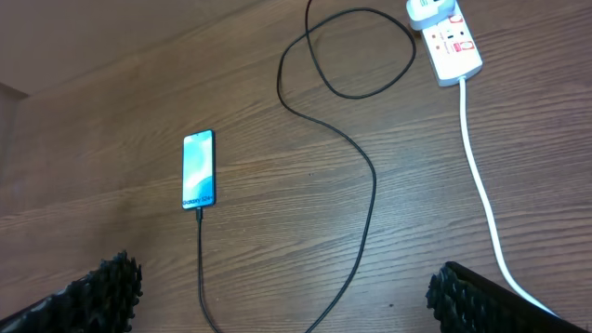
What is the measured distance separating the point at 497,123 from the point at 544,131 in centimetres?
5.7

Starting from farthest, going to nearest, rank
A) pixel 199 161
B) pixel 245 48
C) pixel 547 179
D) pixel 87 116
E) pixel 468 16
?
pixel 87 116, pixel 245 48, pixel 199 161, pixel 468 16, pixel 547 179

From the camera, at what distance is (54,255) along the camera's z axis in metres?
0.700

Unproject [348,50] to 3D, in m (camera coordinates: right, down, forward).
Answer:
(0.100, -0.218, 0.567)

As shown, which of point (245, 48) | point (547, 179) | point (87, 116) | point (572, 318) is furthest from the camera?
point (87, 116)

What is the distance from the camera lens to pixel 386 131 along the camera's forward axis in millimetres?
500

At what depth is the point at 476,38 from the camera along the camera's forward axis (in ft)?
1.607

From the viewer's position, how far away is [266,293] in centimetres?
49.8

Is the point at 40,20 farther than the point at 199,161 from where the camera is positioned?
Yes

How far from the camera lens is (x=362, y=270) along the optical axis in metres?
0.456

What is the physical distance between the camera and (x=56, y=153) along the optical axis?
80.3 centimetres

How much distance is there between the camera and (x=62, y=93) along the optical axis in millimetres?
867

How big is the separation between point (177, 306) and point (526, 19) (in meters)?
0.761

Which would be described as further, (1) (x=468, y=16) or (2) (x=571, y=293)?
(1) (x=468, y=16)

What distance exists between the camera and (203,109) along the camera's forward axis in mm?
656

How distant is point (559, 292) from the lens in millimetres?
372

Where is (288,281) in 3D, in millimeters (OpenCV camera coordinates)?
(-12, 187, 491)

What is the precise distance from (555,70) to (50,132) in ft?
3.746

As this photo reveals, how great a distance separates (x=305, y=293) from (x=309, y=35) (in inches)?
19.01

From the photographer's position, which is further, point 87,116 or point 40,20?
point 87,116

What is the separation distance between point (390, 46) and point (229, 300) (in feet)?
1.734

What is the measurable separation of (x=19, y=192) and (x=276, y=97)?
0.780 m

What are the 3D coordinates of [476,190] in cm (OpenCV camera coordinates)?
(25.8, 3.4, 43.3)
